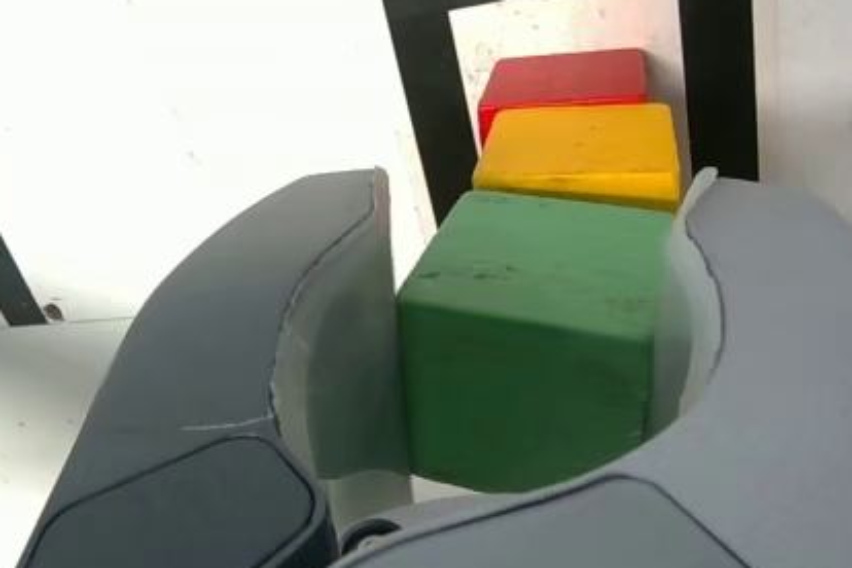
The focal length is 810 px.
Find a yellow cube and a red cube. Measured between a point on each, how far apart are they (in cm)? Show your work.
Yellow cube: at (610, 155), depth ≈ 16.2 cm
Red cube: at (597, 77), depth ≈ 20.3 cm
Offset across the image ≈ 2.6 cm
Depth offset = 20.3 − 16.2 = 4.1 cm
Straight-line distance = √(offset across the image² + depth offset²) = √(2.6² + 4.1²) = 4.9 cm
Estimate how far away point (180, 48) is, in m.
0.250
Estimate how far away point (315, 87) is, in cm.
24.6
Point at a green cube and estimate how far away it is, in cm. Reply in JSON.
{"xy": [527, 303], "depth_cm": 12.2}
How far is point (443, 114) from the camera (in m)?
0.241
